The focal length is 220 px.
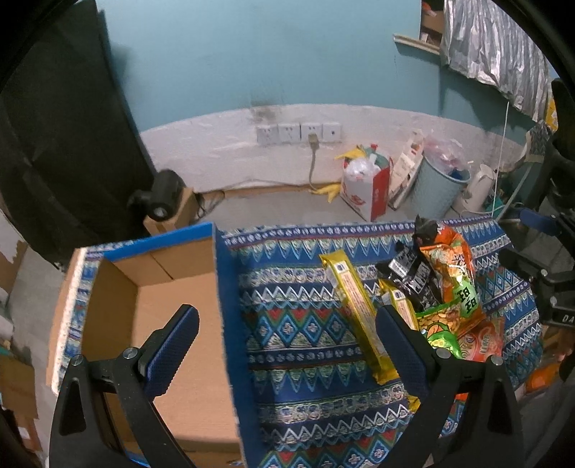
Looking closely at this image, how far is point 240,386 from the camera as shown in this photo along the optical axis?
0.189 meters

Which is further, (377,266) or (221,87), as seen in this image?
(221,87)

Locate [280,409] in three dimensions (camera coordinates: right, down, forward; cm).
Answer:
(-0.7, 20.9, 22.0)

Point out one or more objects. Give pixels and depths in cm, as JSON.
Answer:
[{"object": "empty cardboard box", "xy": [179, 288], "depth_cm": 35.4}, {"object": "gold bar", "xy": [359, 317], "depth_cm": 28.2}]

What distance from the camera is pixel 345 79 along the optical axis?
601 millimetres

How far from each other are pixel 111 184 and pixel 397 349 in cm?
87.6

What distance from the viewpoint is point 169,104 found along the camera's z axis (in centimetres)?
62.9

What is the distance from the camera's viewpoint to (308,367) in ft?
0.851

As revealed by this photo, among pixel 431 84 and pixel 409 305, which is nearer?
pixel 409 305

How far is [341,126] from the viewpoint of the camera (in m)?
0.756

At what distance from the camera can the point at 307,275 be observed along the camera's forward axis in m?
0.345

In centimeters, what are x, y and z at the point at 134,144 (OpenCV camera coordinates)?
(-61.4, -40.1, 67.7)

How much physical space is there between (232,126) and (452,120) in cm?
95.9

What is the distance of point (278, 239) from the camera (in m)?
0.374

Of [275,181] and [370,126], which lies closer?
[370,126]

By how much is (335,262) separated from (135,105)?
920 millimetres

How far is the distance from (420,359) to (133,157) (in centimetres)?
99.0

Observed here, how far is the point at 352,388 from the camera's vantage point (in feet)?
0.801
